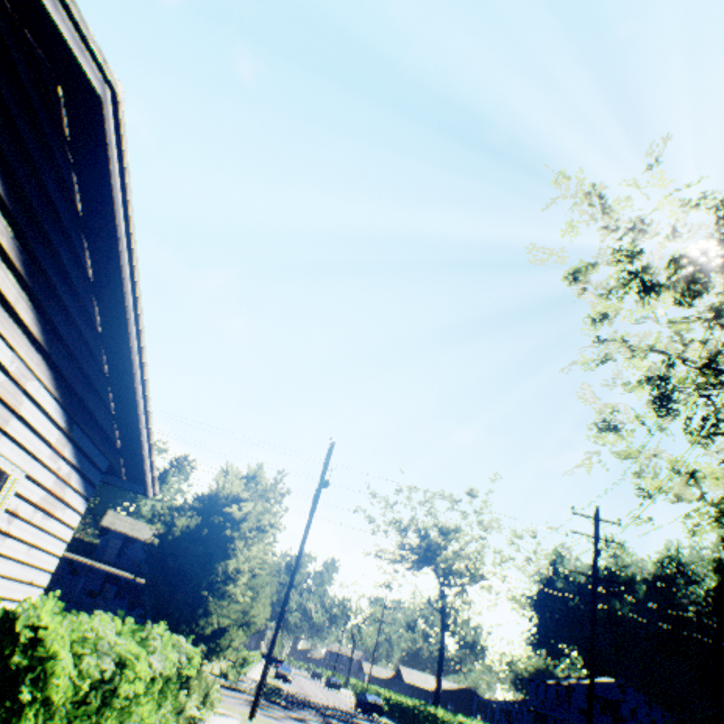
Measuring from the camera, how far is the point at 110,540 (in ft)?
140

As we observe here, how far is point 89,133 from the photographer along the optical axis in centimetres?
503

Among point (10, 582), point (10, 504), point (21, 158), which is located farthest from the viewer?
point (10, 582)

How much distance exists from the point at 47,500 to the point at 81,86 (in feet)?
16.4

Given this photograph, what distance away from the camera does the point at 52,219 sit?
5.09 m

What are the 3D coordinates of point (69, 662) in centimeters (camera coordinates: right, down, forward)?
(-255, 261, 389)

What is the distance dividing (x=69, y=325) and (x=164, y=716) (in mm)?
7702

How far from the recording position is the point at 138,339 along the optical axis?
6.59m

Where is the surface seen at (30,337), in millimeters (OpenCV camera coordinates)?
(-3652, -256, 5167)

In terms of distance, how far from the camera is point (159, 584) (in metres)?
10.4

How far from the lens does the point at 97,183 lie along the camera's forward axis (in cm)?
533

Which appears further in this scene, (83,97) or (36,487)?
(36,487)

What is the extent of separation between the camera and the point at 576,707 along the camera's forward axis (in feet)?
180

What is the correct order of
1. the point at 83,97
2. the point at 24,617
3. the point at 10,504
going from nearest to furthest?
1. the point at 24,617
2. the point at 83,97
3. the point at 10,504

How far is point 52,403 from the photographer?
585cm

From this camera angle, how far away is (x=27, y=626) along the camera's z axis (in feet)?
11.2

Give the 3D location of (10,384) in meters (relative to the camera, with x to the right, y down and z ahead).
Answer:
(-3.80, 0.25, 5.01)

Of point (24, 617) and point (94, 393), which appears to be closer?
point (24, 617)

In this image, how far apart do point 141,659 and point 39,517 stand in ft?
7.63

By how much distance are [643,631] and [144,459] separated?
93082 millimetres

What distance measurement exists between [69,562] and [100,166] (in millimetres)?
46736

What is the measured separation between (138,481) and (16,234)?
538 centimetres

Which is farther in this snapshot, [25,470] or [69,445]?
[69,445]
